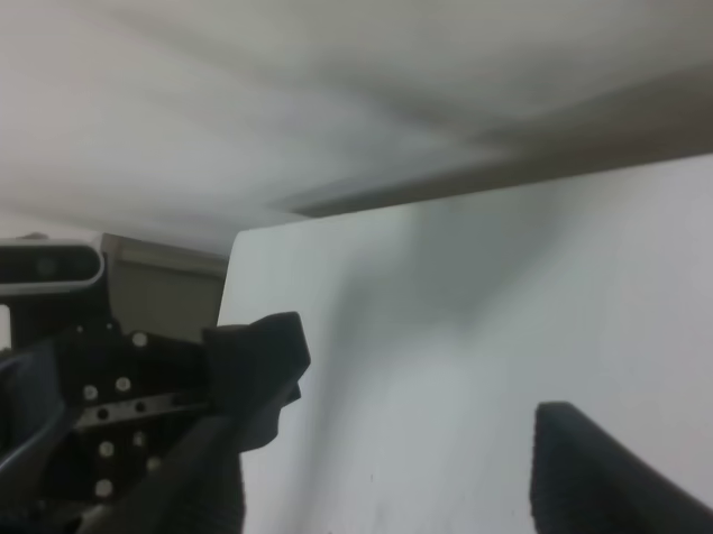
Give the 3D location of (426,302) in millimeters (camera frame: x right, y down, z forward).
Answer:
(38, 20, 377)

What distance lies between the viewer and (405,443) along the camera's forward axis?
36.6 centimetres

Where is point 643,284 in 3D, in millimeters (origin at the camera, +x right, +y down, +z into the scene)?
(101, 6, 242)

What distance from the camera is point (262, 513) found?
1.809 ft

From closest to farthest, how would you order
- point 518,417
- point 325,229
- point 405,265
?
point 518,417
point 405,265
point 325,229

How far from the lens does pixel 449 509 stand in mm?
319

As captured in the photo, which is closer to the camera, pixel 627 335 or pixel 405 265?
pixel 627 335

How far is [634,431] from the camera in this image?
0.23 m

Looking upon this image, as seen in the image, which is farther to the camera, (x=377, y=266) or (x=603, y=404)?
(x=377, y=266)

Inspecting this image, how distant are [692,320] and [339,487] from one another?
27.0cm

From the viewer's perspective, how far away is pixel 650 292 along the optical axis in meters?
0.24

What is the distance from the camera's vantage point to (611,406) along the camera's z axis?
244mm

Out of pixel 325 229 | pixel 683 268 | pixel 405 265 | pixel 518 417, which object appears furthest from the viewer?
pixel 325 229

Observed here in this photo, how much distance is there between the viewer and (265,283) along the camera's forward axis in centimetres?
66.5

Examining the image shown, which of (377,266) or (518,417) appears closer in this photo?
(518,417)

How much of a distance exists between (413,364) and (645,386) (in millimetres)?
158

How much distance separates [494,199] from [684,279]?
0.12 metres

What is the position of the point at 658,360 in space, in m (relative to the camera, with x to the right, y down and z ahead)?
(0.101, 0.031, 0.230)

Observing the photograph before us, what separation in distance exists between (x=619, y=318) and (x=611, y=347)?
0.036 feet

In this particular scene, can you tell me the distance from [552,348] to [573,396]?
23mm

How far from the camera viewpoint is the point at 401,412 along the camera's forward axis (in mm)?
378

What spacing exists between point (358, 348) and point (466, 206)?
13.3 cm

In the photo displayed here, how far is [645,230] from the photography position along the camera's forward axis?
0.809 feet
